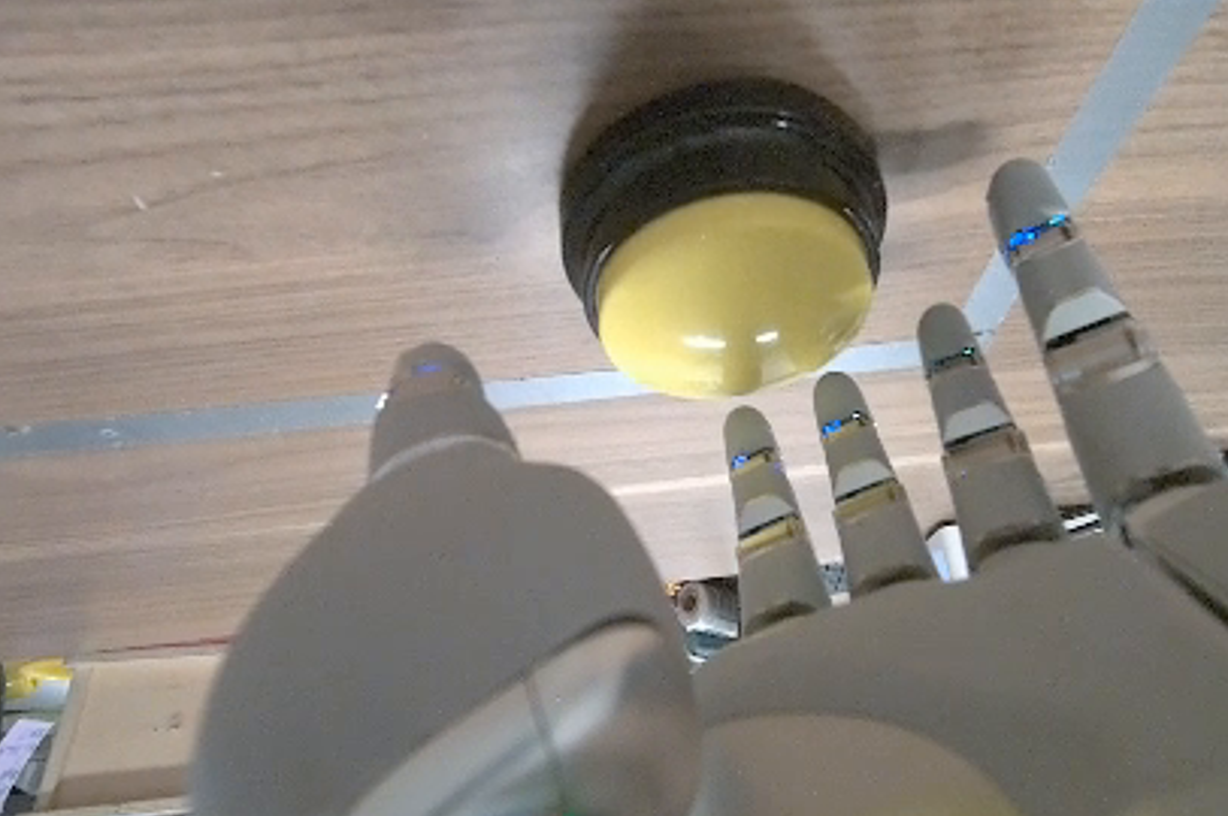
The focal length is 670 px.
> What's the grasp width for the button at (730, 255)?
7.8 centimeters or so.
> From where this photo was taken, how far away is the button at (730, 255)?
Depth: 14.9 centimeters.
